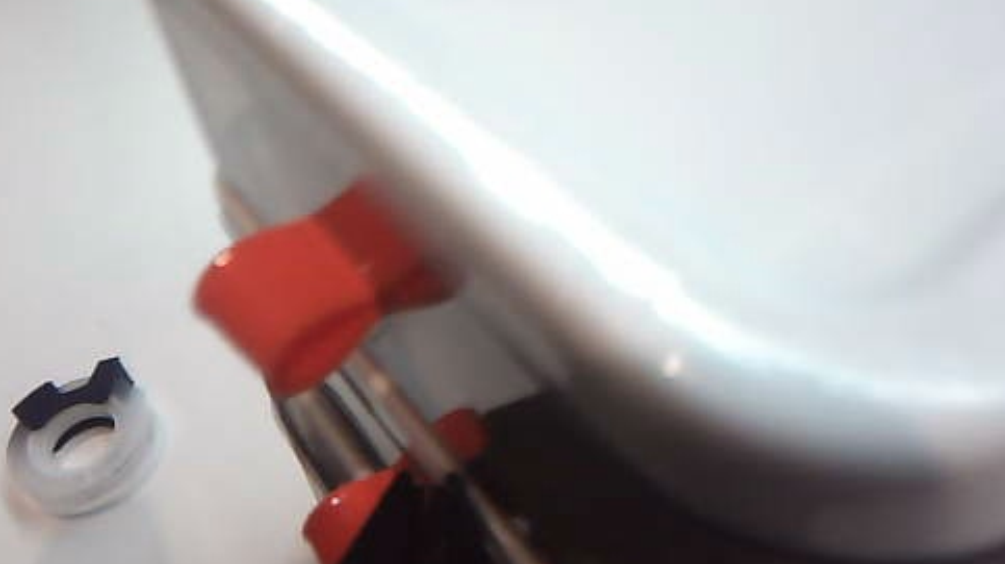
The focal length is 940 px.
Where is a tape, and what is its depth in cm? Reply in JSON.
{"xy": [84, 448], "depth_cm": 35.2}
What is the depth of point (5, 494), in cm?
34.1
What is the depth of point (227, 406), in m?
0.360
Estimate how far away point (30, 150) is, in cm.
51.0
